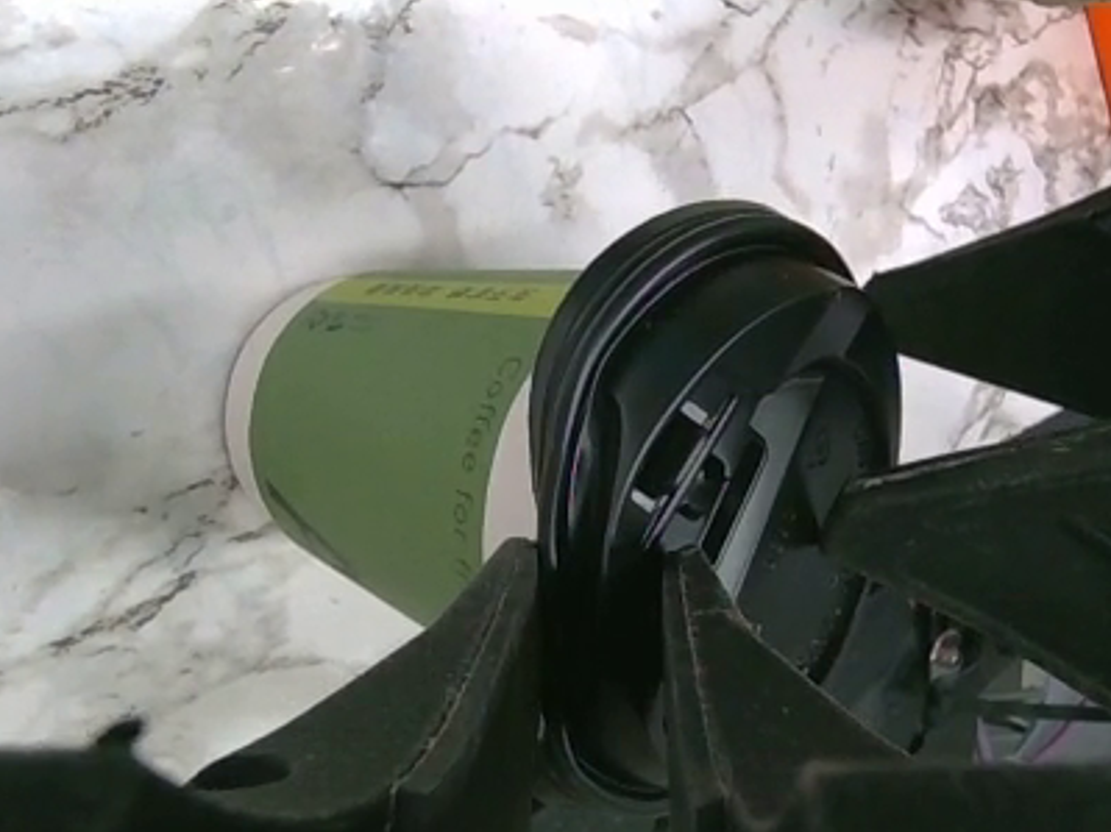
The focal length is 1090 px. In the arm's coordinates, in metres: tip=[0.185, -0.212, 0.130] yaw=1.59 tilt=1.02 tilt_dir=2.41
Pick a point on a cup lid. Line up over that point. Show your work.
Cup lid: at (700, 446)
Going straight down, the gripper lands at: (393, 502)
Offset right in the image: about 0.006 m
Offset up in the image: about 0.017 m
Image right, in the arm's axes = (cos(yaw), sin(yaw)) = (cos(1.59), sin(1.59)) = (-0.019, 1.000)
Image up, in the arm's axes = (-sin(yaw), cos(yaw)) = (-1.000, -0.019)
Move = offset right * image right + offset up * image up = 0.006 * (-0.019, 1.000) + 0.017 * (-1.000, -0.019) = (-0.017, 0.006) m
Target = tip + move = (0.185, -0.212) + (-0.017, 0.006) = (0.168, -0.206) m
Distance to move = sqrt((-0.017)^2 + 0.006^2) = 0.018 m
Lined up before the move (within 0.02 m)? 0.018 < 0.02, so yes
